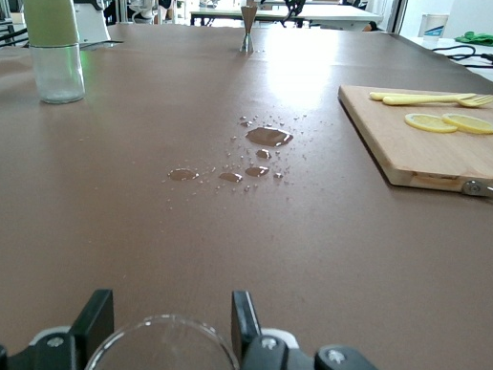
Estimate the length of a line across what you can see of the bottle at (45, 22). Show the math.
Actual size: about 6.9 cm
Edge pixels: (26, 26), (75, 18)
Apparent size = sqrt((75 - 26)^2 + (26 - 18)^2) = 50 px
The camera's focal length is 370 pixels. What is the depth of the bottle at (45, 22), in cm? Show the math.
Depth = focal length * actual size / apparent size = 370 * 6.9 / 50 = 51.1 cm
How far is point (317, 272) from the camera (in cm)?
24.0
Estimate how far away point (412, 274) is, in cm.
23.9
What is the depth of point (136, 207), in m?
0.31
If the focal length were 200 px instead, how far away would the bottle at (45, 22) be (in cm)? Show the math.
Depth = focal length * actual size / apparent size = 200 * 6.9 / 50 = 27.6 cm
